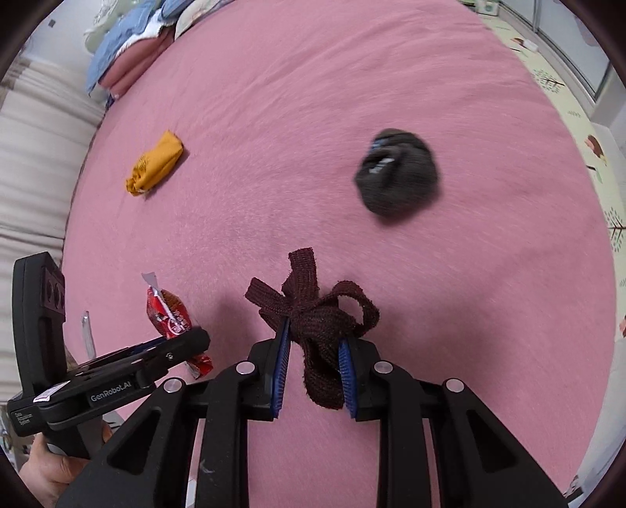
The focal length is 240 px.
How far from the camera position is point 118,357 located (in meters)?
0.142

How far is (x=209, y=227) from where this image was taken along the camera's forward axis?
0.883ft

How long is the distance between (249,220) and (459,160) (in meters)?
0.216

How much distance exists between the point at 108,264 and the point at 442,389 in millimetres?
622

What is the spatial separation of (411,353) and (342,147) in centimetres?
19.5

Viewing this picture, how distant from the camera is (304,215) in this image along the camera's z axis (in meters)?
0.219

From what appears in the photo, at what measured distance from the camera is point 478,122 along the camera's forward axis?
0.163 meters

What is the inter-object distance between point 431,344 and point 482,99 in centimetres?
25.3

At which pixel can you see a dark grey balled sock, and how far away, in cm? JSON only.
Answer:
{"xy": [398, 176], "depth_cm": 14.9}

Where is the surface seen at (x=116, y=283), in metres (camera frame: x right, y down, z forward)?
(-0.407, 0.043, 0.376)

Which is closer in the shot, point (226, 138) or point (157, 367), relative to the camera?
point (157, 367)

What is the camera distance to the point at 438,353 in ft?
0.515

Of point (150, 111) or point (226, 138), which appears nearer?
point (226, 138)

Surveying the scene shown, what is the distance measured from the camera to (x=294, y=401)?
19.5cm

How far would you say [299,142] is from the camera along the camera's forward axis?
235 millimetres

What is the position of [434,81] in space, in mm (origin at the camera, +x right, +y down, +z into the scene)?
(137, -202, 184)

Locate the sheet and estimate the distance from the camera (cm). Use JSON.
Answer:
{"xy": [274, 117], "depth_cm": 25.6}

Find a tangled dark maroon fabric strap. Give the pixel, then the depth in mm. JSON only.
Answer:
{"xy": [316, 324], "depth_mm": 110}

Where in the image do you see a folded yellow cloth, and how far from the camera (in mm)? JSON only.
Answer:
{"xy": [155, 164], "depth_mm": 309}

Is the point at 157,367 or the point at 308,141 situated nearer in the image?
the point at 157,367

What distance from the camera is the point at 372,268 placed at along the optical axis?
0.187m
